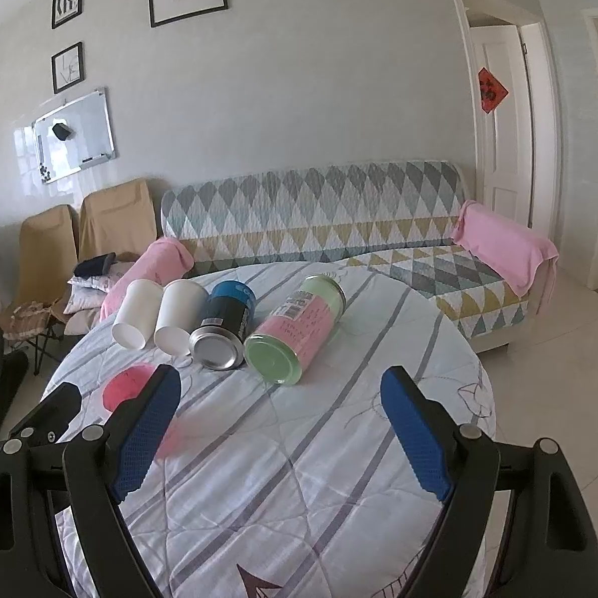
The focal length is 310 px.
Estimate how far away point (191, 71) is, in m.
1.23
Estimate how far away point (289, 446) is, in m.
0.23
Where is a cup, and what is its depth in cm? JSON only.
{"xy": [183, 300], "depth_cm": 38.1}
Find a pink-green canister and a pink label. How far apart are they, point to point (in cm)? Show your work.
Pink-green canister: pixel (285, 343), depth ≈ 28.0 cm
Pink label: pixel (303, 323), depth ≈ 30.5 cm
Difference in the image plane ≈ 2.4 cm
Depth difference = 30.5 − 28.0 = 2.5 cm
Distance = √(difference in the image plane² + depth difference²) = √(2.4² + 2.5²) = 3.5 cm
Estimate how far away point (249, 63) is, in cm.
123.5
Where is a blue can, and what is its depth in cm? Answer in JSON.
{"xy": [216, 343], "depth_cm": 32.0}
